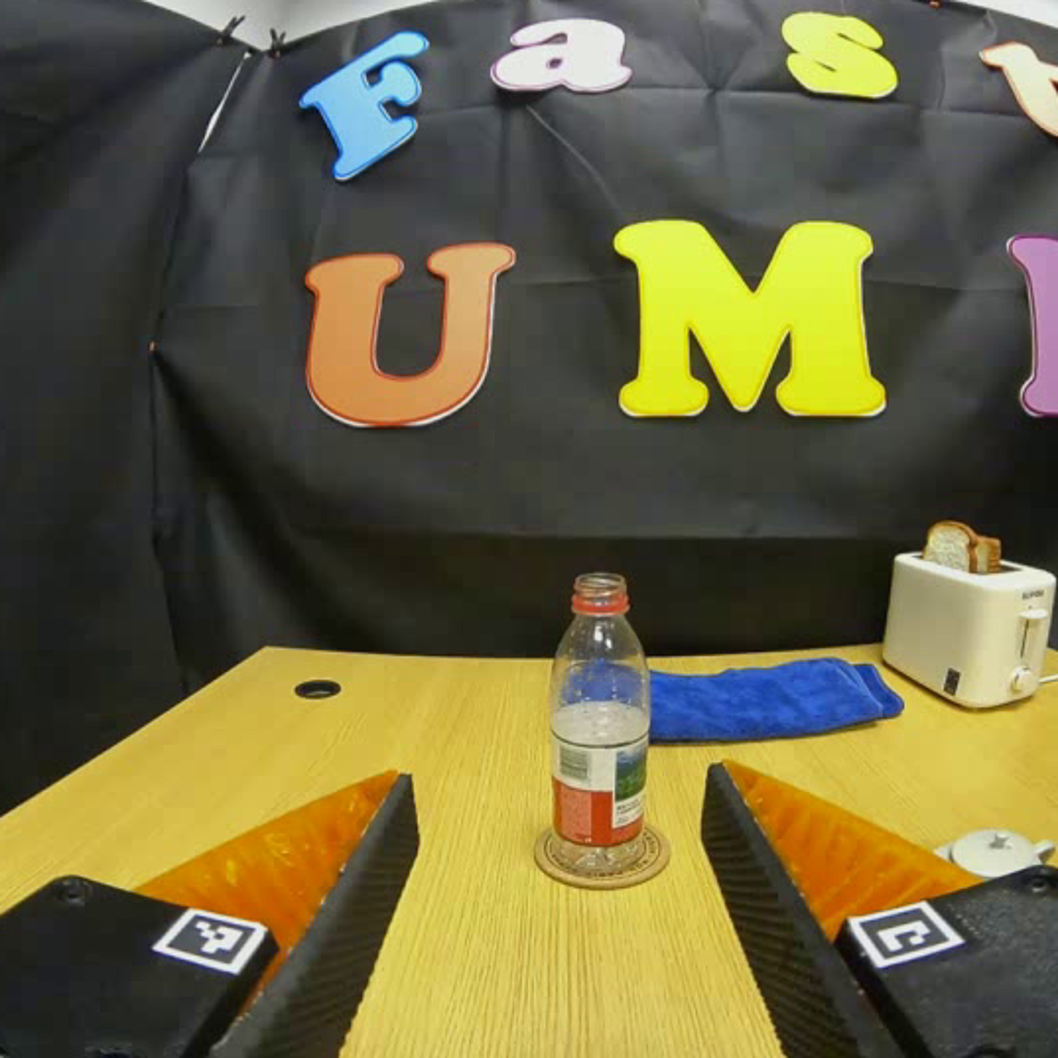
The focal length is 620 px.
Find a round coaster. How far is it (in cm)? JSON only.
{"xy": [647, 865], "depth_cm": 33.2}
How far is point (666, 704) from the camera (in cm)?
56.7
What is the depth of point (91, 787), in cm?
33.9
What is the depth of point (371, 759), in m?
0.472
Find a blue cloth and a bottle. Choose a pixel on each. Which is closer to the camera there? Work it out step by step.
Blue cloth: at (804, 698), depth ≈ 56.3 cm
Bottle: at (603, 678), depth ≈ 30.9 cm
Comparison: 30.9 < 56.3
Answer: bottle
